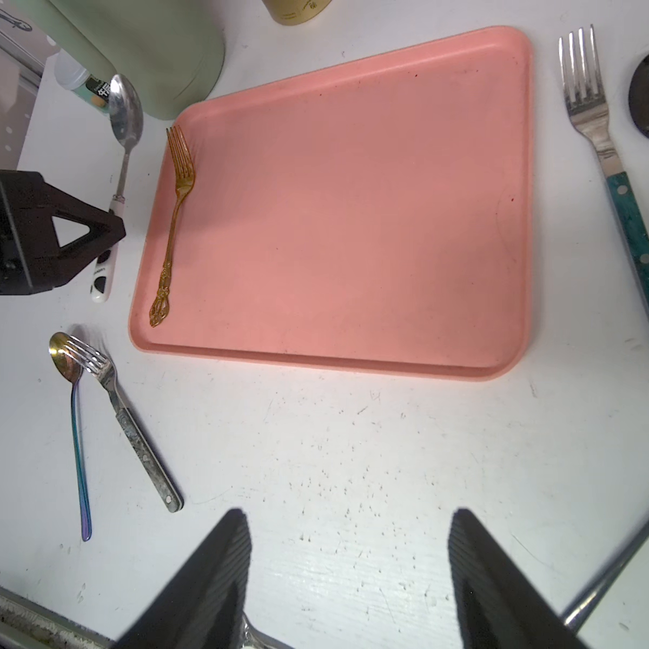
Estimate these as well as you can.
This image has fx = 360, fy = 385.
camera range to the silver fork at x=81, y=352: 400 mm
estimated width of the pink tray: 273 mm
